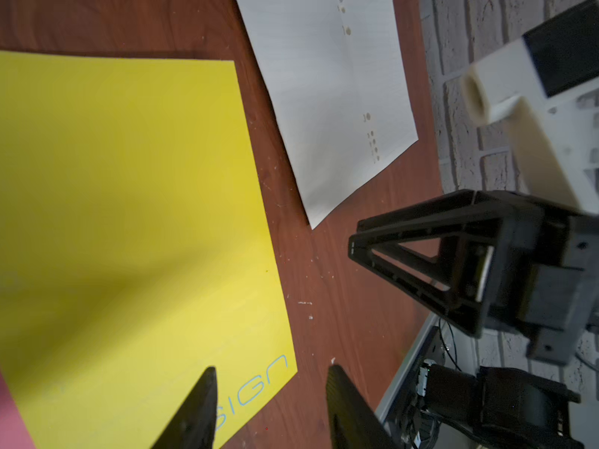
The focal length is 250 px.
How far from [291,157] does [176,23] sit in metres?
0.111

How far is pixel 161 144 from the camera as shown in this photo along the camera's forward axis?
5.42 inches

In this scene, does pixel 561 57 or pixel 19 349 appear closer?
pixel 19 349

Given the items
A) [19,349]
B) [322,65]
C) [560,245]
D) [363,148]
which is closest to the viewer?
[19,349]

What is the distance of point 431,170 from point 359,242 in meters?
0.378

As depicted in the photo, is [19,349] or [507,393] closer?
[19,349]

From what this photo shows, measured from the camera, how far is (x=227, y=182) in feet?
0.550

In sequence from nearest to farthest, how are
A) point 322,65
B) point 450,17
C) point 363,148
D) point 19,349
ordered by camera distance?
point 19,349 → point 322,65 → point 363,148 → point 450,17

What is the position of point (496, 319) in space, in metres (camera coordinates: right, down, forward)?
(0.102, 0.046, 0.140)

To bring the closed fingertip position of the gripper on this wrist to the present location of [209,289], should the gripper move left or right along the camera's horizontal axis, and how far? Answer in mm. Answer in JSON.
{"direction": "left", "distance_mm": 49}

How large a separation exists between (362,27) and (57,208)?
1.136 ft

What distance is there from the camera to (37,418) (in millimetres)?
97

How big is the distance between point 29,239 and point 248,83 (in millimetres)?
156

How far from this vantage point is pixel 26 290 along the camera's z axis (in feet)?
0.314

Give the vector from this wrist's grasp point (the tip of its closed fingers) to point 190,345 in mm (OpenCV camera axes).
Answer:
(-57, 17, 51)

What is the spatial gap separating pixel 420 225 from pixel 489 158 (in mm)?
474

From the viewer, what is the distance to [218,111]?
16.5cm

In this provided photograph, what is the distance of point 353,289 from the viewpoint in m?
0.278

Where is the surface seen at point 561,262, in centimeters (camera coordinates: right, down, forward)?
(11.9, 1.6, 12.6)

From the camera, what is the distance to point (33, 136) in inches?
3.90

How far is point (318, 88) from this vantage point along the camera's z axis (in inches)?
9.56

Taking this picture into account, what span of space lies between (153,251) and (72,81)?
0.278 ft

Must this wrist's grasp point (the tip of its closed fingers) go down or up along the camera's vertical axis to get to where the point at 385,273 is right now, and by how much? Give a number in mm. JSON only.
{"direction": "up", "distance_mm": 22}

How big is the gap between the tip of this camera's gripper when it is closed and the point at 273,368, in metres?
0.113

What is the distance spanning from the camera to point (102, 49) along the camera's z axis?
0.119 m

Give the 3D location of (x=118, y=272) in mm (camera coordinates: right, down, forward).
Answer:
(-93, 23, 120)

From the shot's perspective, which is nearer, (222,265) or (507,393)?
(222,265)
